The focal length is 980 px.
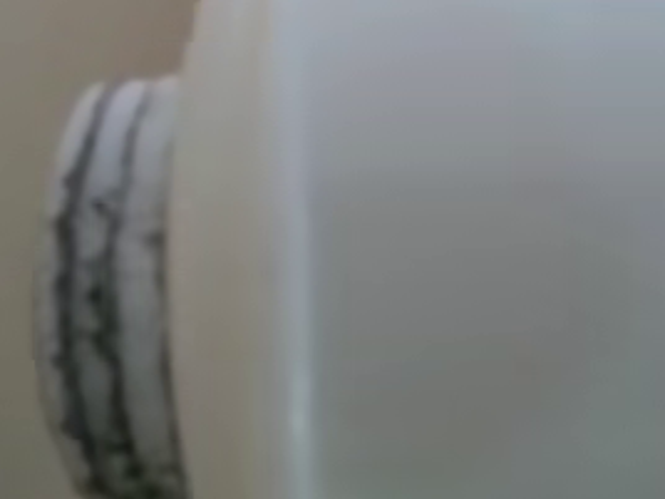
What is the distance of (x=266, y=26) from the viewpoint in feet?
0.206

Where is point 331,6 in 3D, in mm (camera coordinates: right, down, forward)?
(0, -15, 64)

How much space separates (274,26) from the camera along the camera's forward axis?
63 mm

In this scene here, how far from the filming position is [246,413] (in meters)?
0.059

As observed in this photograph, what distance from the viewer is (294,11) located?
0.207ft

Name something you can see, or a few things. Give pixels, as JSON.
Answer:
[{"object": "white box", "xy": [552, 346]}]

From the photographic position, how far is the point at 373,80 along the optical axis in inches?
2.43

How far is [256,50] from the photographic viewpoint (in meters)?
0.062

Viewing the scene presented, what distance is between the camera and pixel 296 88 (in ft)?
0.200

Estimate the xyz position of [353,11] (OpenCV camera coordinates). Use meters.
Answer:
(0.001, -0.015, 0.063)

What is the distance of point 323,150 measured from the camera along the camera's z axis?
0.060 metres
